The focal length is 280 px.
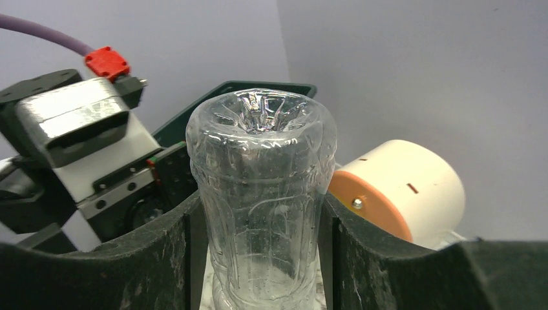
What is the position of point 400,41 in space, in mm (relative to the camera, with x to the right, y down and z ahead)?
(257, -239, 572)

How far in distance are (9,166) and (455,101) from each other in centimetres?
66.6

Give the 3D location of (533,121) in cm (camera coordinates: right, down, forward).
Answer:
(41.8, -5.7, 45.0)

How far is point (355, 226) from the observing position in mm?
90

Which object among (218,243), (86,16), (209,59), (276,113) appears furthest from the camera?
(209,59)

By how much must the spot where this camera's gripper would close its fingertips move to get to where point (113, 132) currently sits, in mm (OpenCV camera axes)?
(-85, -32, 8)

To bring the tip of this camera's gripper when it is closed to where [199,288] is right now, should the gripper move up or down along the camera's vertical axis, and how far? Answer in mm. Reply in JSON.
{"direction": "down", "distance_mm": 35}

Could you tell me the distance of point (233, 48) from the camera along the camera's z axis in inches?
31.64

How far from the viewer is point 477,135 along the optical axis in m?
0.53

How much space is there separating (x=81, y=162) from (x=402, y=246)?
176mm

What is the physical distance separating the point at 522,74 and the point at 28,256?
0.59m

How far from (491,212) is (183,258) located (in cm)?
68.7

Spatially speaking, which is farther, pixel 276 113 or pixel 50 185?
pixel 50 185

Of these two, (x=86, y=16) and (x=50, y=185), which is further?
(x=86, y=16)

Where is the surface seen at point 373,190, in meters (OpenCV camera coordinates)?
(0.171, 0.058, 0.488)

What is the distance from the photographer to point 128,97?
15.5 centimetres

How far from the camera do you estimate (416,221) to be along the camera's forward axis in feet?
1.54

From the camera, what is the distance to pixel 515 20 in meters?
0.41

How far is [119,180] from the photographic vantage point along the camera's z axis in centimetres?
17.7

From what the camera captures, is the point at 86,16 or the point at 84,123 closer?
the point at 84,123

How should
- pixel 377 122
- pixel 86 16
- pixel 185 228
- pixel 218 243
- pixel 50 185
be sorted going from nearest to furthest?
pixel 185 228
pixel 218 243
pixel 50 185
pixel 86 16
pixel 377 122

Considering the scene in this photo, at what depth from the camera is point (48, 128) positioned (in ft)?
0.43

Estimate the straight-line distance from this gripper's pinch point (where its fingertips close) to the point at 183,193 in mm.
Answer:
82

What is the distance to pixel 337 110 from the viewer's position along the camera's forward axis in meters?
0.83

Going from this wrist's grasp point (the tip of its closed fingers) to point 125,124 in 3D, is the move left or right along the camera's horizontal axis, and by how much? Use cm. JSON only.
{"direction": "left", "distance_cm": 7.9}
